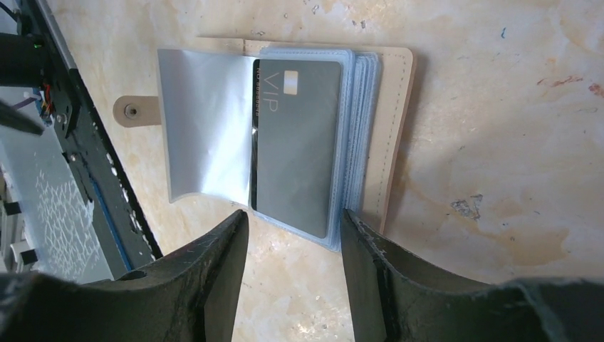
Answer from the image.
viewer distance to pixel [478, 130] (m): 0.116
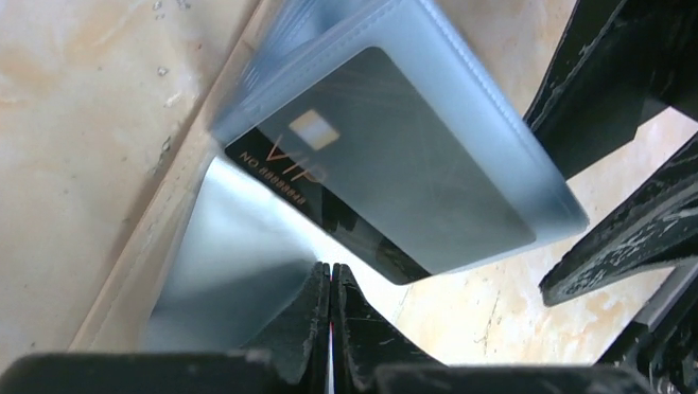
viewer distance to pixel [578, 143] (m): 0.144
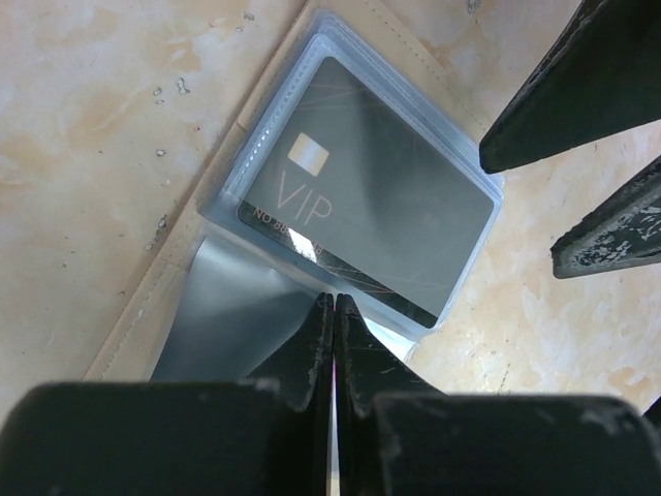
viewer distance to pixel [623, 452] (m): 0.030
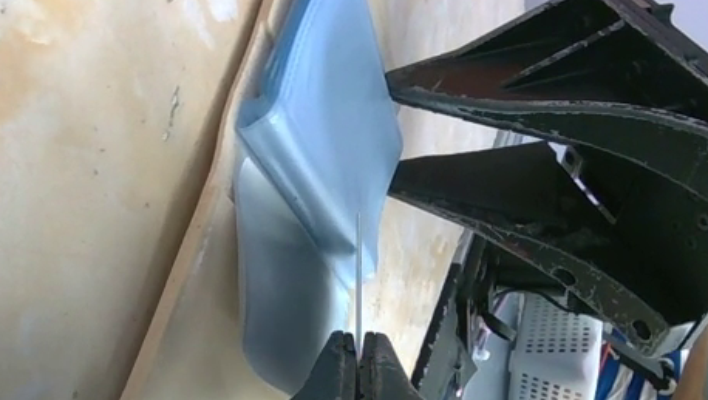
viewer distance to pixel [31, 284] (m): 0.102
